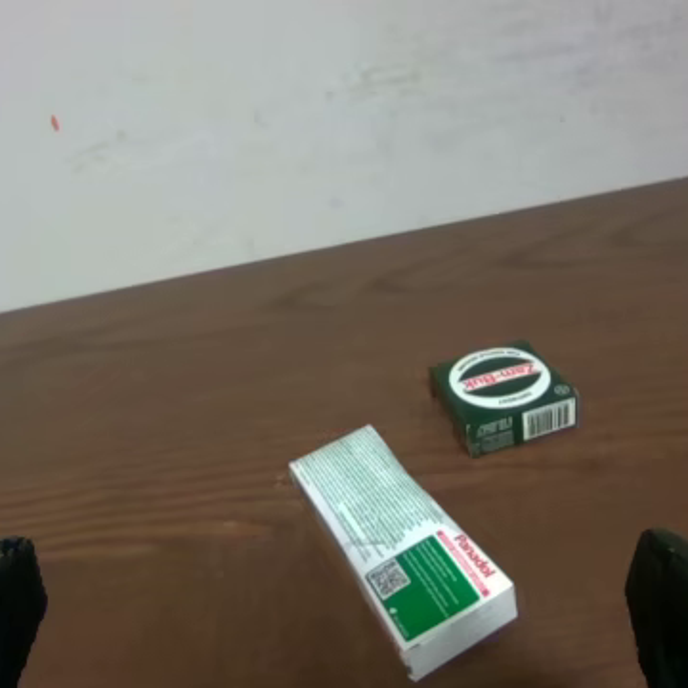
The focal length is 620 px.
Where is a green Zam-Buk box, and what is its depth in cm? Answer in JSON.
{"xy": [509, 398], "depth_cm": 33.5}
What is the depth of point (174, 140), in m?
0.56
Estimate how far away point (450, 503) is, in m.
0.32
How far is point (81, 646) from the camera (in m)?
0.28
